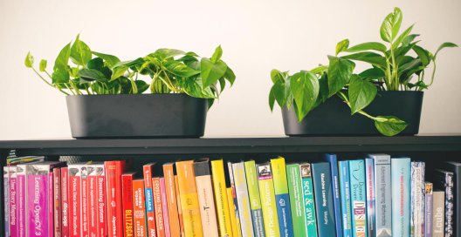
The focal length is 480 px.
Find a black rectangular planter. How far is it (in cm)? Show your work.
Location: (136, 115)
Opposite edges: (70, 115), (206, 113)
Size in pixels = sqrt((206 - 70)^2 + (115 - 113)^2) = 136 px
Real size ≈ 30.0 cm
Depth = focal length * real size / size in pixels = 480 * 30.0 / 136 = 105.9 cm
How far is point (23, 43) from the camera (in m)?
1.394
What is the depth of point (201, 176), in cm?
107.0
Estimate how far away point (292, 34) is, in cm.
136.9
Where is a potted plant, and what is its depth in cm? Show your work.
Location: (127, 84)
Opposite edges: (25, 65), (231, 83)
Size in pixels = sqrt((231 - 25)^2 + (83 - 65)^2) = 207 px
Real size ≈ 45.4 cm
Depth = focal length * real size / size in pixels = 480 * 45.4 / 207 = 105.3 cm
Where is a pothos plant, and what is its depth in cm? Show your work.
Location: (134, 73)
Opposite edges: (26, 66), (234, 77)
Size in pixels = sqrt((234 - 26)^2 + (77 - 66)^2) = 208 px
Real size ≈ 45.7 cm
Depth = focal length * real size / size in pixels = 480 * 45.7 / 208 = 105.5 cm
